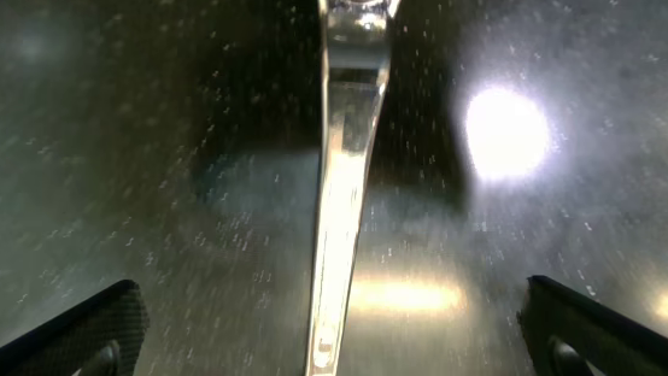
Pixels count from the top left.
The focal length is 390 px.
the wrench @ (345,148) depth (from camera) - 4 inches
